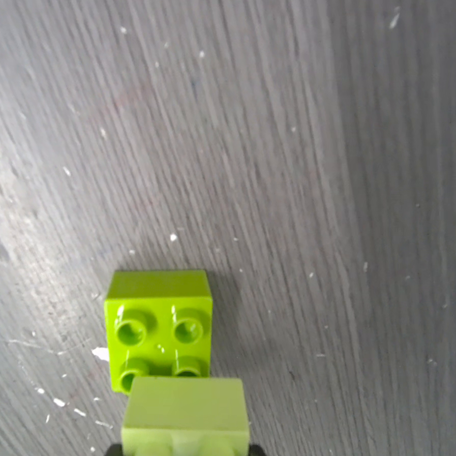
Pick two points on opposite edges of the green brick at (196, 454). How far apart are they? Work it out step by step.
Actual size ≈ 3.1 cm
Endpoints: (124, 453), (247, 455)
Size in the image = √((247 - 124)² + (455 - 453)²) = 123 px
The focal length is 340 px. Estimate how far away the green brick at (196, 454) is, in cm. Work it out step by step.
Distance from the camera = focal length × actual size / size in the image = 340 × 3.1 / 123 = 8.6 cm
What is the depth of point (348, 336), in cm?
13.1
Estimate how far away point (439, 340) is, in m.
0.134
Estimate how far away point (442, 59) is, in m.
0.097
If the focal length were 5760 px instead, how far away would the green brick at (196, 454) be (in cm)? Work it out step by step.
Distance from the camera = focal length × actual size / size in the image = 5760 × 3.1 / 123 = 145.2 cm
